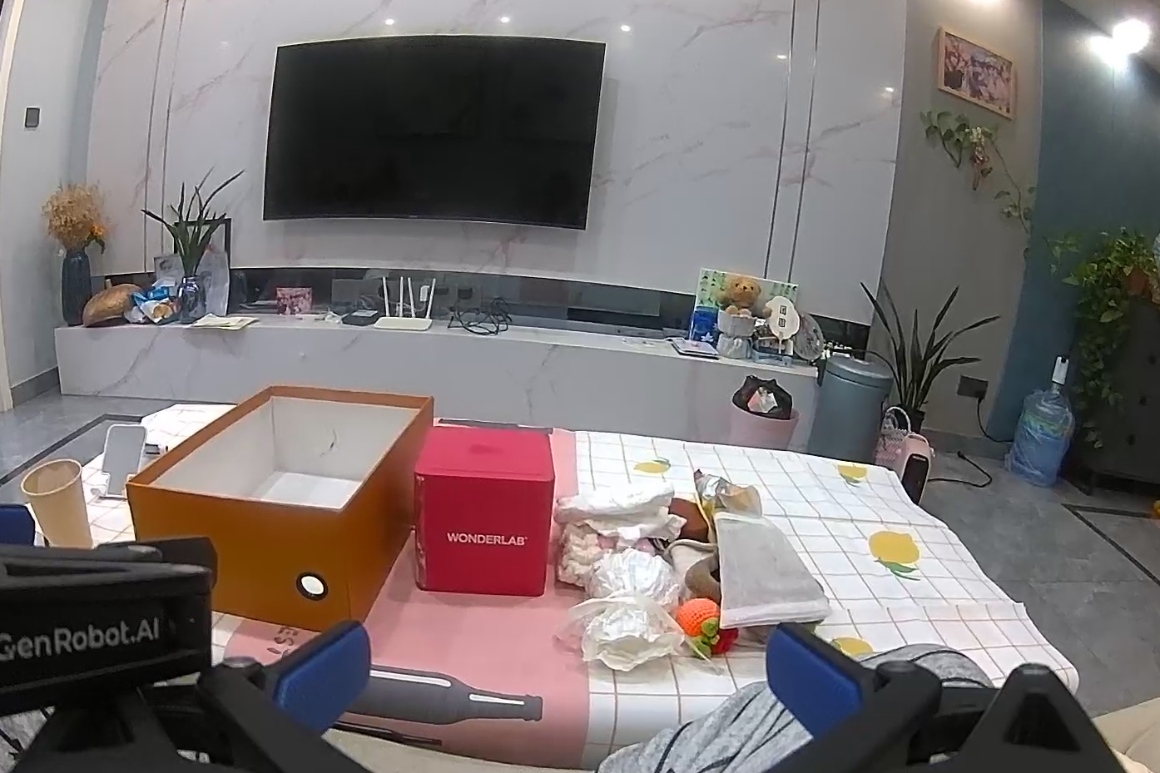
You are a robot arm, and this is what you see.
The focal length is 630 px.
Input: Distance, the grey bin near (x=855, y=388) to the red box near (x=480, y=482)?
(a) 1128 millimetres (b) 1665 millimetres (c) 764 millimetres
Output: b
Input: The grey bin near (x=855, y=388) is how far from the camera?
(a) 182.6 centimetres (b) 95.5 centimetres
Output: a
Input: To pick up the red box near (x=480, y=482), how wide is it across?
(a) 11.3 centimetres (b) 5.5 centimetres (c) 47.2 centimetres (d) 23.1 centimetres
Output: a
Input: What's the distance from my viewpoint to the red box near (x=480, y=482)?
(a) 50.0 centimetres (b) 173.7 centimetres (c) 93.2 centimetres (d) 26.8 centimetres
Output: a
